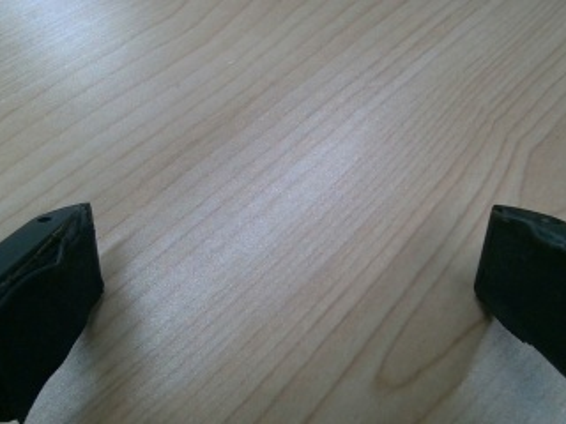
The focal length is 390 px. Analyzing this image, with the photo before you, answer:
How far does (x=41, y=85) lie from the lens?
0.379 feet

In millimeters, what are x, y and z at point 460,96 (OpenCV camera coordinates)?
(55, -36, 125)

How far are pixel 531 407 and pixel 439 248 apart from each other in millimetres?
39

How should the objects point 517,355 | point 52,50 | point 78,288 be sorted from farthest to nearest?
point 52,50 → point 517,355 → point 78,288

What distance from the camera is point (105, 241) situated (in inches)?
3.79

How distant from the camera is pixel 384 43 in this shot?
133 millimetres

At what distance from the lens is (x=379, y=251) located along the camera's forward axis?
101 millimetres

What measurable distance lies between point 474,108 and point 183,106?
0.09 m

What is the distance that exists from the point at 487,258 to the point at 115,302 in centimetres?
8.4

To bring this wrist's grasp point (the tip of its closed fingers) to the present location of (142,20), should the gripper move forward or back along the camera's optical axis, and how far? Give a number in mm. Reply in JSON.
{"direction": "forward", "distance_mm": 18}

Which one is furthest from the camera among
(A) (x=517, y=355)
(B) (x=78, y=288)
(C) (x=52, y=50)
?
(C) (x=52, y=50)

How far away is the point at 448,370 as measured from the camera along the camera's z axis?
90mm

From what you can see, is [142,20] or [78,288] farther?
[142,20]

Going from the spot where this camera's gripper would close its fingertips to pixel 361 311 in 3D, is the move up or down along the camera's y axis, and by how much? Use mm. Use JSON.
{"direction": "down", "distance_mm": 22}

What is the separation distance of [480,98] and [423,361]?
83 mm

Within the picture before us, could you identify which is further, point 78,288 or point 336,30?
point 336,30

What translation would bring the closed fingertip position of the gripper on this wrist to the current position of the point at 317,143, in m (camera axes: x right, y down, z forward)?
(0.010, -0.022, 0.002)

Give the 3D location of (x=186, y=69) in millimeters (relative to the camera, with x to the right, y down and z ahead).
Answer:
(-31, -46, 122)

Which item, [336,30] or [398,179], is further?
[336,30]

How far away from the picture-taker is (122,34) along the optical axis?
0.13 m

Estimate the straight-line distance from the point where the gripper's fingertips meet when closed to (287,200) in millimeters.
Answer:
9

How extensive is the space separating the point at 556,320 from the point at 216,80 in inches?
4.12

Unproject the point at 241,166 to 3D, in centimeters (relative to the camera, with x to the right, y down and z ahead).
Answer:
(-1.2, -1.3, 10.8)

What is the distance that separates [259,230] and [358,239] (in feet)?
0.09

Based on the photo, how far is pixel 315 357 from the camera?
8.9cm

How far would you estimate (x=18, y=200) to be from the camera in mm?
99

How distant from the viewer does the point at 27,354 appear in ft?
0.19
